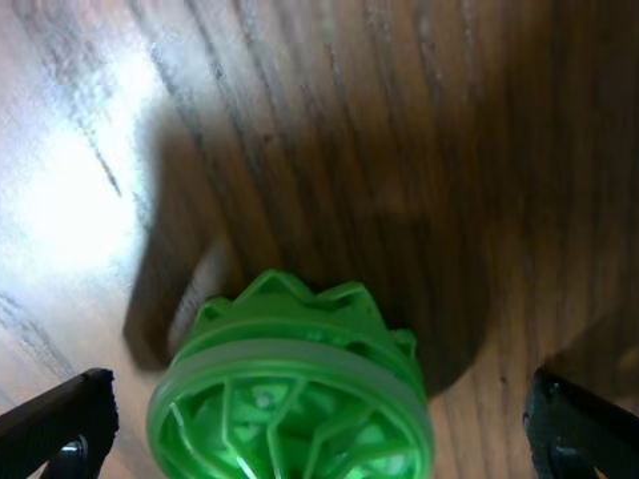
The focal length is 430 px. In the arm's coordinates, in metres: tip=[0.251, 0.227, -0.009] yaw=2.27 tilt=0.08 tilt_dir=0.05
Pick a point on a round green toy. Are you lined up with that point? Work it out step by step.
Round green toy: at (289, 399)
Going straight down, the gripper lands at: (311, 376)
Error right in the picture ~ -0.002 m
Error up in the picture ~ 0.020 m (as if seen from straight overhead; perspective puts the point's pixel below the landing spot)
Picture right, in the arm's axes = (cos(yaw), sin(yaw)) = (cos(2.27), sin(2.27)) = (-0.644, 0.765)
Picture up, in the arm's axes = (-sin(yaw), cos(yaw)) = (-0.765, -0.644)
Move = error right * picture right + error up * picture up = -0.002 * (-0.644, 0.765) + 0.020 * (-0.765, -0.644) = (-0.014, -0.014) m
Goal = tip + move = (0.251, 0.227) + (-0.014, -0.014) = (0.237, 0.213) m
Length of the move = sqrt((-0.014)**2 + (-0.014)**2) = 0.01980 m
Lined up (within 0.02 m)? 0.01980 < 0.02, so yes
